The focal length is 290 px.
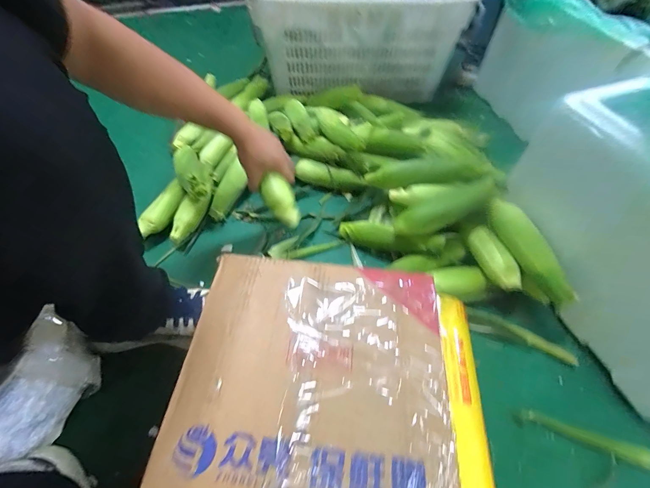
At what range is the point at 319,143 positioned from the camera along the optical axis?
29.38 inches

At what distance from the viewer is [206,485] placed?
0.274m

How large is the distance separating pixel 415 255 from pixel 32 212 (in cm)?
56.6

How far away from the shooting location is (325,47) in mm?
826

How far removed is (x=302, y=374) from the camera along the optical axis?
328mm

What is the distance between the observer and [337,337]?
352mm

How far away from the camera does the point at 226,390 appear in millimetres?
319

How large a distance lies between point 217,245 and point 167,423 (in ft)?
1.388

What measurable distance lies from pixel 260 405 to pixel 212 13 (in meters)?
1.803

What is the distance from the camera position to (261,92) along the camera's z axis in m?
0.993

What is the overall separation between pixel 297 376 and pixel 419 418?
136 mm

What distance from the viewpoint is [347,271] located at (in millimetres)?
398

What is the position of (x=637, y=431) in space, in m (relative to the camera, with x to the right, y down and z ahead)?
(0.493, 0.295, 0.458)

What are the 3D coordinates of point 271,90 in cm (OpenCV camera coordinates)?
(-17.7, -50.9, 96.4)

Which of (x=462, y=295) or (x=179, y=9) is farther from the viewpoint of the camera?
(x=179, y=9)

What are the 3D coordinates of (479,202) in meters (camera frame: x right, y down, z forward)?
(0.294, -0.080, 0.554)

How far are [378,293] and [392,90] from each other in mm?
796

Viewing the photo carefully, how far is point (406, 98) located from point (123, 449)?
1.081 m

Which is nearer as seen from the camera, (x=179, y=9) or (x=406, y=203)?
(x=406, y=203)

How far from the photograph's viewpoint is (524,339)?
54.0 cm

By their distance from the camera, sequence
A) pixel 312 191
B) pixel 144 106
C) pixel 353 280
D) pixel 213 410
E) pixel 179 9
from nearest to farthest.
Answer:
1. pixel 213 410
2. pixel 353 280
3. pixel 144 106
4. pixel 312 191
5. pixel 179 9

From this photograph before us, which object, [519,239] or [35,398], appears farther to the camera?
[519,239]

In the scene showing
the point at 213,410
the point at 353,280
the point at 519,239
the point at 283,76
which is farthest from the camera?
the point at 283,76
